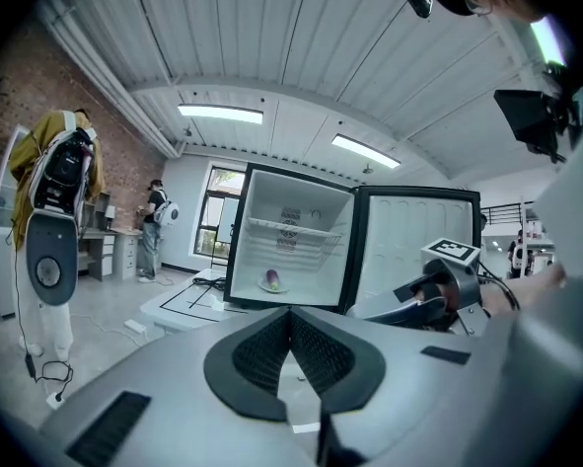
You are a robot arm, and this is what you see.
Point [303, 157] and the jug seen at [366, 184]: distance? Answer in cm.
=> jug not visible
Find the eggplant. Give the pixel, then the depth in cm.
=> [272, 278], 59.4 cm
